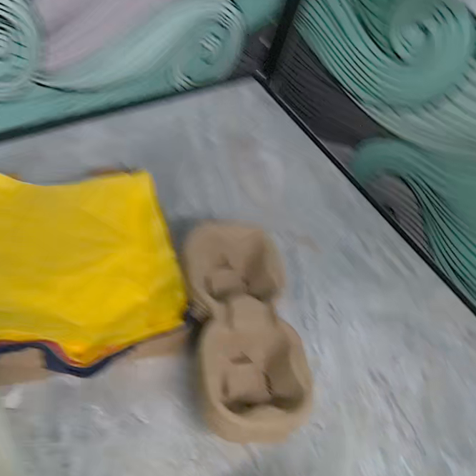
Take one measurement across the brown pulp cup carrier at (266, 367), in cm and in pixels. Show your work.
True size ≈ 10.5 cm
Opposite edges: (199, 371), (308, 365)
Size in the image = √((308 - 199)² + (371 - 365)²) = 109 px
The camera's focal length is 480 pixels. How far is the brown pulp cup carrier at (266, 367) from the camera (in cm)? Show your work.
Distance from the camera = focal length · true size / size in the image = 480 · 10.5 / 109 = 46.2 cm
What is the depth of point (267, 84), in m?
0.875
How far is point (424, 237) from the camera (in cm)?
75.4
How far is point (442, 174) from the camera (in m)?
0.703
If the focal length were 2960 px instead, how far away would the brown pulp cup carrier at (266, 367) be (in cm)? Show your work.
Distance from the camera = focal length · true size / size in the image = 2960 · 10.5 / 109 = 285.1 cm
